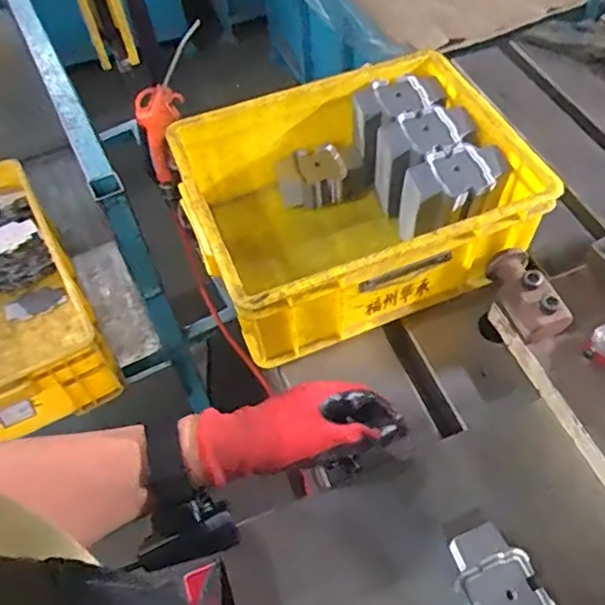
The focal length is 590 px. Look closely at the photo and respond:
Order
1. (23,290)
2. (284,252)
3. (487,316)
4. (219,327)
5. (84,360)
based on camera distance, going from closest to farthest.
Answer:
(487,316) → (284,252) → (84,360) → (219,327) → (23,290)

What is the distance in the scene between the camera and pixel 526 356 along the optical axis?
57.2 cm

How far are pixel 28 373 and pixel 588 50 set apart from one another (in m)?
1.059

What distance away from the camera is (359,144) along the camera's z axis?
709mm

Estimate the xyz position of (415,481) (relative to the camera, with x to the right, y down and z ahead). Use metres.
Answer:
(0.104, 0.164, 0.539)

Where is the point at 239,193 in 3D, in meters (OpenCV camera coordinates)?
(-0.080, -0.139, 0.747)

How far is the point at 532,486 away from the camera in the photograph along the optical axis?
51.9cm

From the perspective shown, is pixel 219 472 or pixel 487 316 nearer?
pixel 219 472

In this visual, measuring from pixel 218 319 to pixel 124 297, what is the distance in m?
0.277

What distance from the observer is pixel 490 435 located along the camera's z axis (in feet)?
1.809

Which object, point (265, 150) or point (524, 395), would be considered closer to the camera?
point (524, 395)

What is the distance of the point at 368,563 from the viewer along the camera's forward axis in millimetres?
499

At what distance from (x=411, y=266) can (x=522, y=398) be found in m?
0.172

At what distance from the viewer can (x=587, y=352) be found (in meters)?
0.552

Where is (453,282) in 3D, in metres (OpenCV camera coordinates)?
(0.166, -0.023, 0.635)

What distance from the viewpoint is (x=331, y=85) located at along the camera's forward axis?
2.299ft

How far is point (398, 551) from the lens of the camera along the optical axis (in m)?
0.502

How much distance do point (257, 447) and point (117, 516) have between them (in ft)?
0.375

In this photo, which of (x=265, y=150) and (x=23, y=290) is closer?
(x=265, y=150)

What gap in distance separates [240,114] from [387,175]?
19.4 cm

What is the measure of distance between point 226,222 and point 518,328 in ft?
1.227

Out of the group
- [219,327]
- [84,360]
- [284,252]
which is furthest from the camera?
[219,327]

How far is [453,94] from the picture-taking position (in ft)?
2.279
